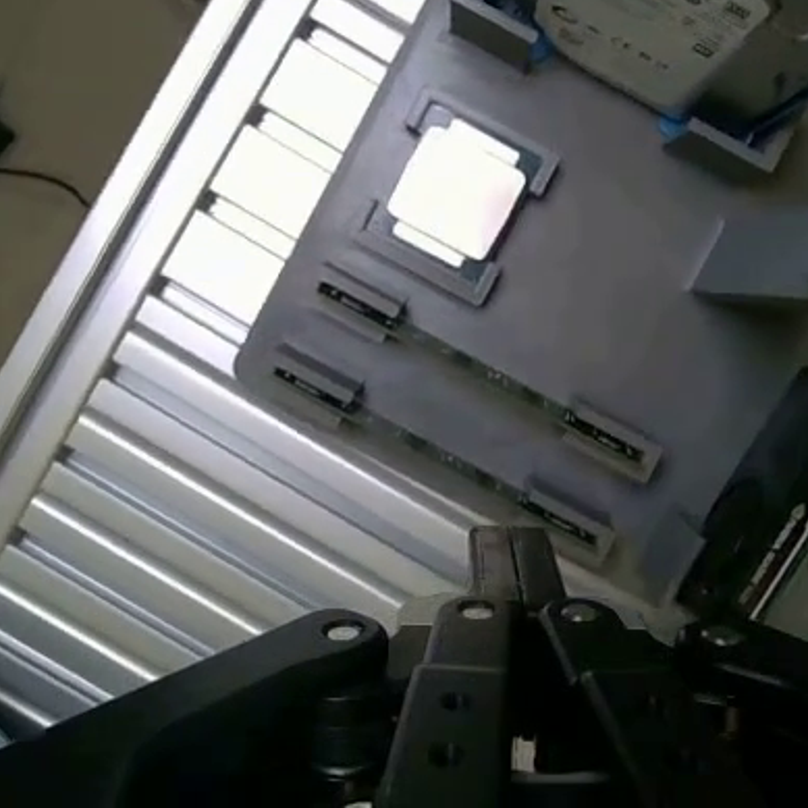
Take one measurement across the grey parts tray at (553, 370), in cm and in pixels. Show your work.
True size ≈ 16.3 cm
Edge pixels: (454, 494), (655, 131)
Size in the image = √((655 - 454)² + (494 - 131)²) = 415 px
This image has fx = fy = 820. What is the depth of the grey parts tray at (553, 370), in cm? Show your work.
Depth = focal length · true size / size in the image = 820 · 16.3 / 415 = 32.2 cm
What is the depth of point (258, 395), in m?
0.33
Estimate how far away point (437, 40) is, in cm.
31.6
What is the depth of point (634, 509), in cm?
32.1
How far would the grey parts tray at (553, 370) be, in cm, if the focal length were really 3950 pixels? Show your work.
Depth = focal length · true size / size in the image = 3950 · 16.3 / 415 = 155.1 cm
